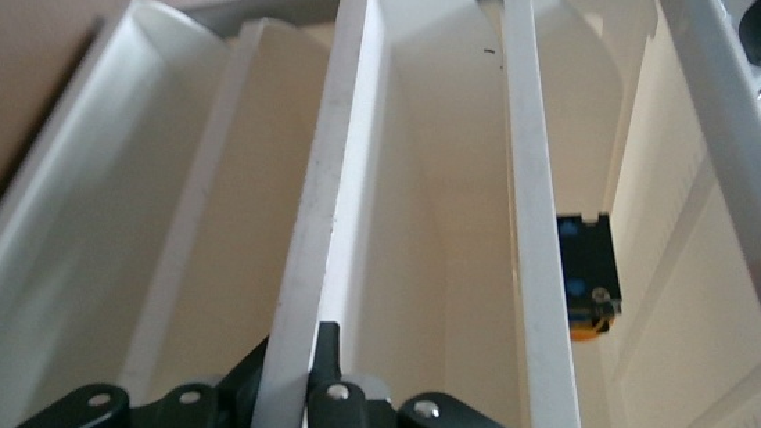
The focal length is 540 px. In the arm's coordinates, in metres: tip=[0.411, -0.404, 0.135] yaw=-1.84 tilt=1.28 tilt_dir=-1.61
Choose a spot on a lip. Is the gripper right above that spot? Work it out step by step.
Lip: at (323, 214)
Going straight down, the gripper lands at: (129, 342)
Offset right in the image: about -0.007 m (measured parallel to the ground, though from here the point appears right of the landing spot)
Offset up in the image: about 0.042 m
Image right, in the arm's axes = (cos(yaw), sin(yaw)) = (cos(-1.84), sin(-1.84)) = (-0.266, -0.964)
Image up, in the arm's axes = (-sin(yaw), cos(yaw)) = (0.964, -0.266)
Move = offset right * image right + offset up * image up = -0.007 * (-0.266, -0.964) + 0.042 * (0.964, -0.266) = (0.042, -0.004) m
New position = tip + move = (0.411, -0.404) + (0.042, -0.004) = (0.453, -0.408) m
Length of the move = sqrt(0.042^2 + (-0.004)^2) = 0.042 m
Lined up (within 0.02 m)? 0.042 >= 0.02, so no
